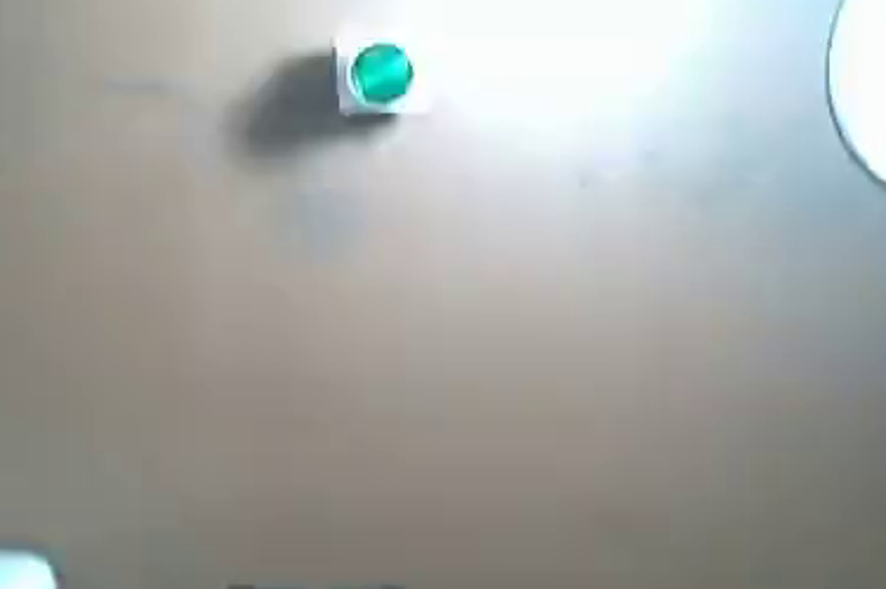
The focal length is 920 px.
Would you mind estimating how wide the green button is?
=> 2.2 cm
